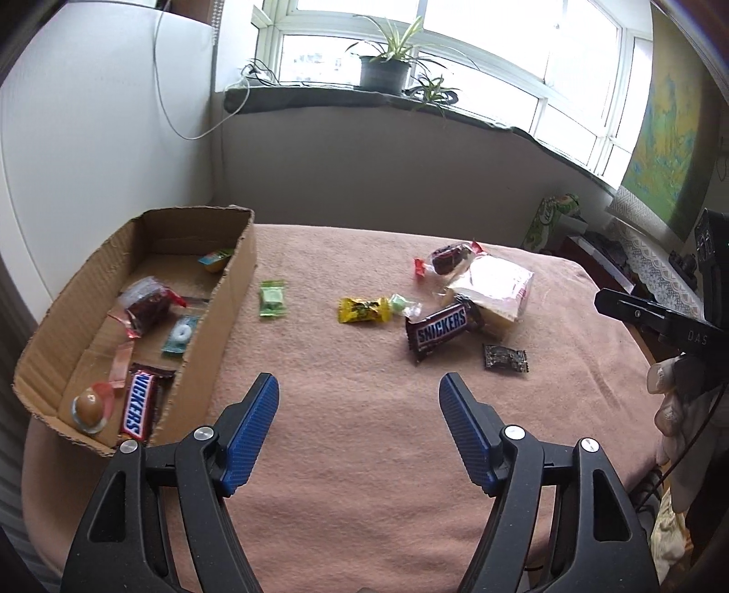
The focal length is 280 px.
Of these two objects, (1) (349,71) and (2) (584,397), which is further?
(1) (349,71)

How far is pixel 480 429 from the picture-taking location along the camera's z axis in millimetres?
75

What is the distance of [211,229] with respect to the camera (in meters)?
0.28

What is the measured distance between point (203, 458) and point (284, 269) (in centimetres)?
25.2

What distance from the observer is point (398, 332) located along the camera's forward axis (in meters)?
0.26

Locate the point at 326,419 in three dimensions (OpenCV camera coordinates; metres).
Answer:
(-0.023, 0.081, 0.185)

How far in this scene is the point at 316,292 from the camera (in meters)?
0.28

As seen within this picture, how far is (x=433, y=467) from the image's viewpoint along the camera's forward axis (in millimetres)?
167

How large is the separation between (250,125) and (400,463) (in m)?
0.77

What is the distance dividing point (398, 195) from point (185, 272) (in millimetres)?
661

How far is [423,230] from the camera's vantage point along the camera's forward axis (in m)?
0.87

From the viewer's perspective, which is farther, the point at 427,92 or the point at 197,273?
the point at 427,92

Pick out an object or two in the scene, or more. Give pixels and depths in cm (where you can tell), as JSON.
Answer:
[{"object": "green candy", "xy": [272, 299], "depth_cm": 25.8}, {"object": "jelly cup", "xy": [89, 405]}, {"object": "yellow candy", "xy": [361, 310], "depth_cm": 26.1}, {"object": "cardboard box", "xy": [236, 274], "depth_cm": 22.1}]

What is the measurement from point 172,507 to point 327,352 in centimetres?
17.3

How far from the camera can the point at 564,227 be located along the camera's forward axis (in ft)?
2.54

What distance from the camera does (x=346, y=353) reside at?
233mm

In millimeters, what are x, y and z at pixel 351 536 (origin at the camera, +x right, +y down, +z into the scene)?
(-4, 140, 126)

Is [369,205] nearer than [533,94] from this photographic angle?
Yes
